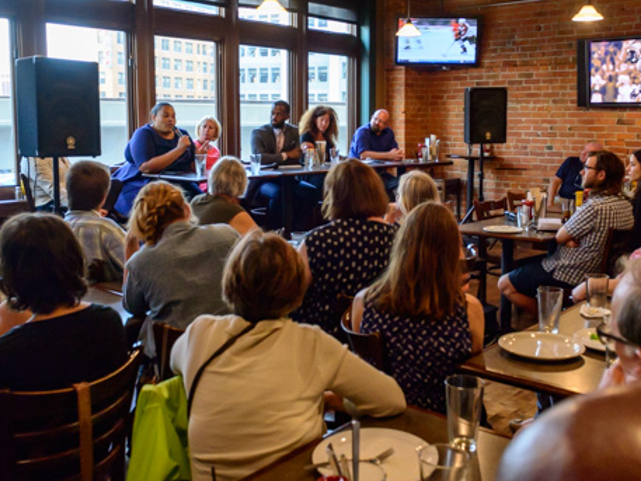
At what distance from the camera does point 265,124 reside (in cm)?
756

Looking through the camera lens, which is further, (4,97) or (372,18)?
(372,18)

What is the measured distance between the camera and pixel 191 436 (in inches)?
64.9

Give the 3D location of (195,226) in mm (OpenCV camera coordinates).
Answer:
(-498, -59, 2788)

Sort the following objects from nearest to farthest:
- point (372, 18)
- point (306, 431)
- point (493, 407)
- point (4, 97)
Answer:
point (306, 431)
point (493, 407)
point (4, 97)
point (372, 18)

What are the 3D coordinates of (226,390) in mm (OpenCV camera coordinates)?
(-213, 342, 1611)

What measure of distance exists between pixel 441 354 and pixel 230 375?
782 mm

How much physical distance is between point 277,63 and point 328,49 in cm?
74

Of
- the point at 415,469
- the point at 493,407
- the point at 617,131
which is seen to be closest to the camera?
the point at 415,469

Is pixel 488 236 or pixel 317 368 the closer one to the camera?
pixel 317 368

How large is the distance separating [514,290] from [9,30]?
4543 millimetres

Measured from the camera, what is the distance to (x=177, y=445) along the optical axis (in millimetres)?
1638

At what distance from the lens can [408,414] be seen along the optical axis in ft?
5.51

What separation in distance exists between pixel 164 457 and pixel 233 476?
161 mm

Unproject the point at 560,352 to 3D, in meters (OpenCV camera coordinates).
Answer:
(0.75, 0.35, 2.10)

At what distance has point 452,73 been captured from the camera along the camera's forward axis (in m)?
8.28

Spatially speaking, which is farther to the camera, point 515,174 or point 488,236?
point 515,174

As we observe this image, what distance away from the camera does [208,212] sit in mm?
3438

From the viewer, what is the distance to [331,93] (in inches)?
332

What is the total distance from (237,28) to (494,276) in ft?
12.3

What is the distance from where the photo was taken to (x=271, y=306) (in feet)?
5.51

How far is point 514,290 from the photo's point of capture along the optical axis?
426 cm

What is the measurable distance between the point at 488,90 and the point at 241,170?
439cm
